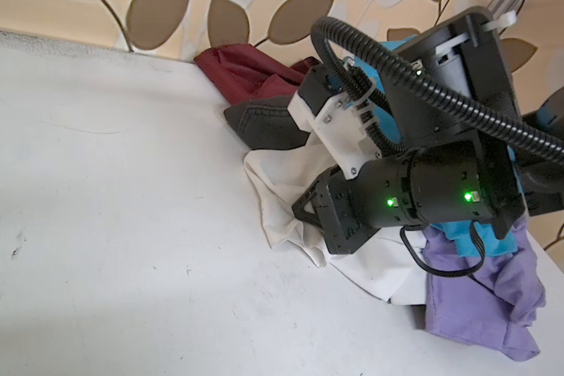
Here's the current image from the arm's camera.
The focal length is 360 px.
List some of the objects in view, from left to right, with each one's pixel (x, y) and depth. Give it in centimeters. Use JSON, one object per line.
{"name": "dark red cloth", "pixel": [240, 72], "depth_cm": 50.7}
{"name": "black cloth", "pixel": [265, 123], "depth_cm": 42.5}
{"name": "white cloth", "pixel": [383, 266], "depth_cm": 37.3}
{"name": "purple cloth", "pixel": [497, 314], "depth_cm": 38.9}

